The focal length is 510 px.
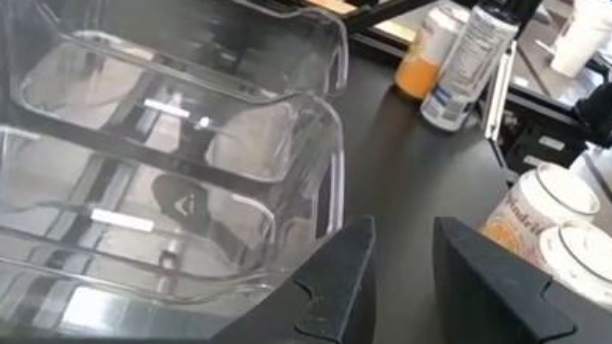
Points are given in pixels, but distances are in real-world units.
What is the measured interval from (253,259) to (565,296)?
0.31 m

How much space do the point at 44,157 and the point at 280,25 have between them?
0.28m

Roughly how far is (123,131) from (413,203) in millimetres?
262

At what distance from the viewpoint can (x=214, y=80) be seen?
50.8 cm

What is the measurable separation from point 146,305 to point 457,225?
25.4 centimetres

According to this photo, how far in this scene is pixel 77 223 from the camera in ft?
1.11

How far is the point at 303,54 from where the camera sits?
566 millimetres

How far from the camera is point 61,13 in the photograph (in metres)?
0.49

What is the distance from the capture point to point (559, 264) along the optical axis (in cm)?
30.5

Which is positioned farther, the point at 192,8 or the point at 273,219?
the point at 192,8

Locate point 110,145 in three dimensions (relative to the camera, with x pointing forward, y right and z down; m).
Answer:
(0.397, -0.144, -0.020)

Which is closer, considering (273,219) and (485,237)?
(485,237)

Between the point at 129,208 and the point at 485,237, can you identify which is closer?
the point at 485,237

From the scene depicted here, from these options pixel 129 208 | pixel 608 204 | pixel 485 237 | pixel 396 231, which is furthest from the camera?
pixel 608 204

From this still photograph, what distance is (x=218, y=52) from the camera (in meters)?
0.54

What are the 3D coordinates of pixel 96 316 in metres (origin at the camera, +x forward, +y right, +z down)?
(0.296, -0.114, 0.079)

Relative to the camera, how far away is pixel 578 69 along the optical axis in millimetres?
3777

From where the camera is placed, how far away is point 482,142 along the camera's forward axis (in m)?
0.64

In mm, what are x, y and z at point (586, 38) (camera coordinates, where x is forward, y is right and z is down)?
(3609, 2127, -1014)

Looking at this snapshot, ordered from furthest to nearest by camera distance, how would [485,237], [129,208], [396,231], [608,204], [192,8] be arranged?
[608,204], [192,8], [396,231], [129,208], [485,237]

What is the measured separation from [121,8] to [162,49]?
64 millimetres

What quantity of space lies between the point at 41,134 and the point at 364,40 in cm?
47.6

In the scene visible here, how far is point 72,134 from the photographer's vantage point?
392 mm
